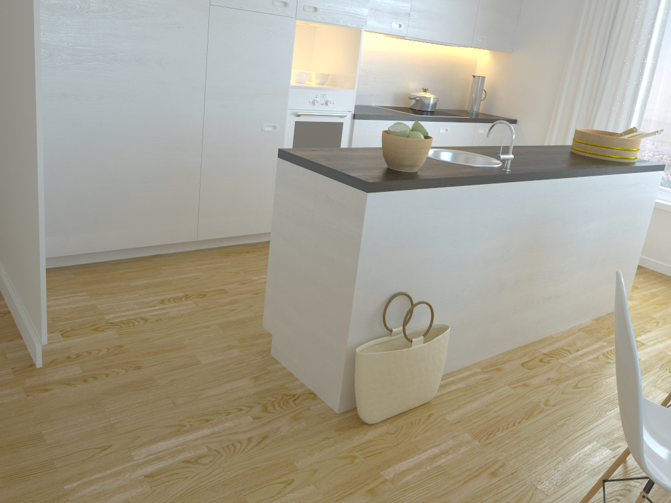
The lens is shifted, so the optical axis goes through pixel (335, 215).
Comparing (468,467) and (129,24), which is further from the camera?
(129,24)

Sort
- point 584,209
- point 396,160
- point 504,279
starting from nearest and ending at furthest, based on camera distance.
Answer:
1. point 396,160
2. point 504,279
3. point 584,209

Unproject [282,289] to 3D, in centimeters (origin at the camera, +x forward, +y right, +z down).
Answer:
(256, -24, 33)

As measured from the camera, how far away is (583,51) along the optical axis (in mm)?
4867

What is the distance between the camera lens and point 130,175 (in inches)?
132

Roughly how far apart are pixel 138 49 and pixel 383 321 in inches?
80.6

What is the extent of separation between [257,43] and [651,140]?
3.22 meters

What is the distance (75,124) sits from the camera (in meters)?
3.10

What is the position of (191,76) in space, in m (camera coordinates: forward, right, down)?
(3.41, -0.85, -0.82)

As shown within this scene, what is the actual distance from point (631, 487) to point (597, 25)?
3826 mm

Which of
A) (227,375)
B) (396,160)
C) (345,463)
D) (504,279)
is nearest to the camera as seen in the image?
(345,463)

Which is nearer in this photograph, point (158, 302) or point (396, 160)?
point (396, 160)

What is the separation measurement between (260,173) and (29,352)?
186 cm

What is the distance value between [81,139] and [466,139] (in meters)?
3.21

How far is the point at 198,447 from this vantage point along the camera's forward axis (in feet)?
6.66

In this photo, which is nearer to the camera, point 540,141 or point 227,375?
point 227,375

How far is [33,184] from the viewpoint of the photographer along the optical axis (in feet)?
7.35

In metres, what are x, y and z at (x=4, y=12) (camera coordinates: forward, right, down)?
(2.42, -1.38, -0.85)

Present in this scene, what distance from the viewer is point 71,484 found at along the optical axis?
180 centimetres

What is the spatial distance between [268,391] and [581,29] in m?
4.10

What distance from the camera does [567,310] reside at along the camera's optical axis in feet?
10.8

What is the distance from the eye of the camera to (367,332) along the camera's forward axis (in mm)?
2276

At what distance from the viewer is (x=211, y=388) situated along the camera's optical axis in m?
2.37
